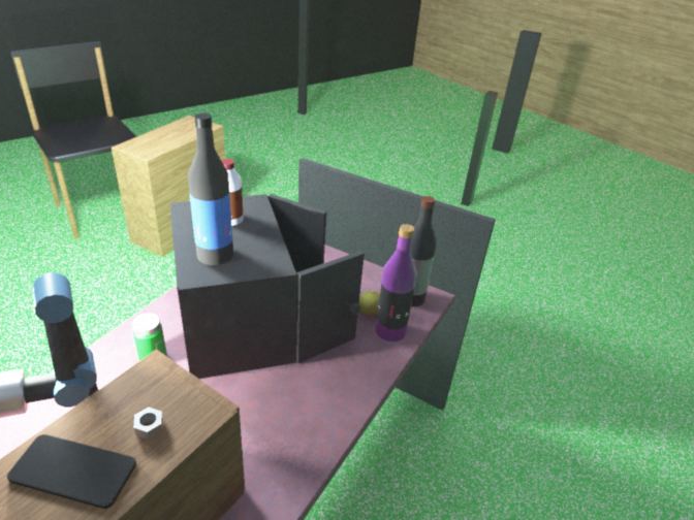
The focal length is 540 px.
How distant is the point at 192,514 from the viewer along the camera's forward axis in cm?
83.5

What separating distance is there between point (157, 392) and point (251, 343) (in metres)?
0.324

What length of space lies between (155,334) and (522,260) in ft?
7.075

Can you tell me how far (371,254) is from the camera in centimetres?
181.7

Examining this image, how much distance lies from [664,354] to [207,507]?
2.146 metres

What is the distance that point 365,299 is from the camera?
1.351 metres

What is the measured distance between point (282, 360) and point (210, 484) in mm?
395

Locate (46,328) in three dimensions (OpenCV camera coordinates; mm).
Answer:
(-477, 110, 831)

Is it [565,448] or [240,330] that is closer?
[240,330]

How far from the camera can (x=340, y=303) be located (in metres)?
1.200

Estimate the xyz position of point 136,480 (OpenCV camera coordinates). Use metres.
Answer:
(-0.288, 0.303, 0.722)

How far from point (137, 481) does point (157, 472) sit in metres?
0.027

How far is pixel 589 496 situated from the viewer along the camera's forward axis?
5.822 ft

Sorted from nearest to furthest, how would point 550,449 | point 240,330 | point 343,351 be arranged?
point 240,330 < point 343,351 < point 550,449

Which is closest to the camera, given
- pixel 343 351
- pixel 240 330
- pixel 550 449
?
pixel 240 330

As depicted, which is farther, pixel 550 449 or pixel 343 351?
pixel 550 449

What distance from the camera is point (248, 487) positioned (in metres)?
0.974

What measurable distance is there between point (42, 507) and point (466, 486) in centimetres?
139.7

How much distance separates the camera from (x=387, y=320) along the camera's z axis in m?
1.276

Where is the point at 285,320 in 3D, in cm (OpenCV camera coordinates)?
(-13.2, 13.0, 114.4)

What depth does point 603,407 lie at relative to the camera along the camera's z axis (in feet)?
6.837

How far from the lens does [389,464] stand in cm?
180.5
